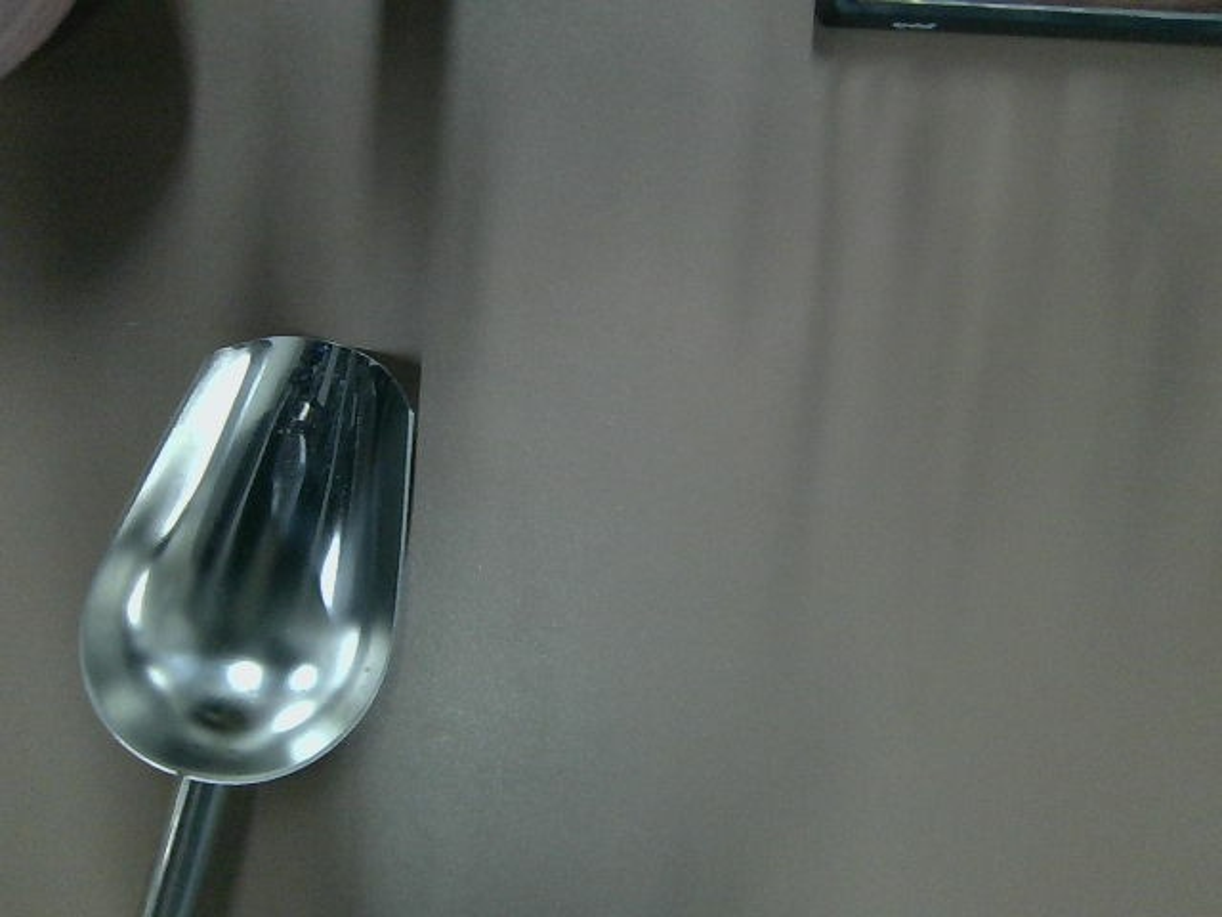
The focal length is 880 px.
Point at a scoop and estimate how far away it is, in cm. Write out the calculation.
Position in the image: (239, 616)
Opposite edges: (102, 562), (374, 692)
Size in the image = √((374 − 102)² + (692 − 562)²) = 301 px
Real size ≈ 9.9 cm
Distance from the camera = focal length × real size ÷ size in the image = 880 × 9.9 ÷ 301 = 28.9 cm
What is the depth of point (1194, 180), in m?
0.354
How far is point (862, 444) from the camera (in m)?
0.352
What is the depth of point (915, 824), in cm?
38.5
